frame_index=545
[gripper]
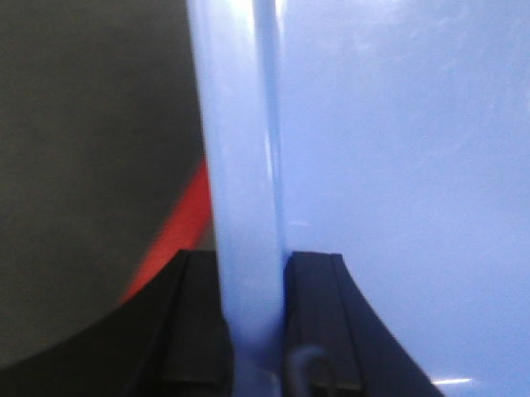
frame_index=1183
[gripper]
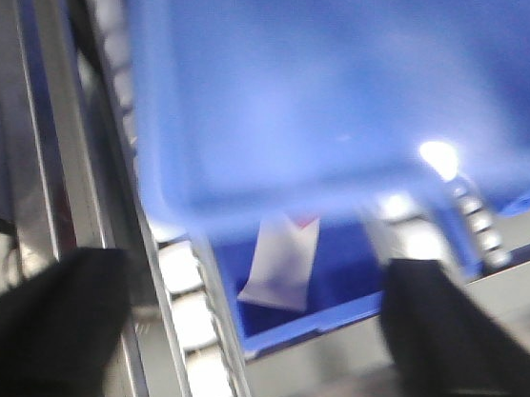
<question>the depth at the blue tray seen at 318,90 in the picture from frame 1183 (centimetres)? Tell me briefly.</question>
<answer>Estimated at 33.9 cm.</answer>
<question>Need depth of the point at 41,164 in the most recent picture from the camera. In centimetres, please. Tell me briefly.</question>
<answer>It's roughly 31.8 cm from the lens.</answer>
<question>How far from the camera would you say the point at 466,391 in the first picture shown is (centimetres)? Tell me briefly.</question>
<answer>I'd say 18.0 cm.</answer>
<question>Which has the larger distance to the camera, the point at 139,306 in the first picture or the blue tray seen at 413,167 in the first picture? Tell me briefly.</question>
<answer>That would be the blue tray seen at 413,167 in the first picture.</answer>
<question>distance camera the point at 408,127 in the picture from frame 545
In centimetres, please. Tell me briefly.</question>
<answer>It's roughly 13.8 cm from the lens.</answer>
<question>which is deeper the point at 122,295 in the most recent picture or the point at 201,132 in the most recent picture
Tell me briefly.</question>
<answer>The point at 201,132 in the most recent picture, it's more distant.</answer>
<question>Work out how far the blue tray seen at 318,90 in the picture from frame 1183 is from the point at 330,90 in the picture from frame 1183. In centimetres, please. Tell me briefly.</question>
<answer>About 0.9 cm.</answer>
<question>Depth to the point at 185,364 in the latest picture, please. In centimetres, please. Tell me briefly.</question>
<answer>It's 29.7 cm away.</answer>
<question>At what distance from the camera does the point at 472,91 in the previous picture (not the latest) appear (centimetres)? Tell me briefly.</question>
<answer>13.7 cm.</answer>
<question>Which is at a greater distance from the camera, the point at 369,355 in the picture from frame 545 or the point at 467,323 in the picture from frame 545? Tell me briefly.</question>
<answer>The point at 467,323 in the picture from frame 545 is deeper.</answer>
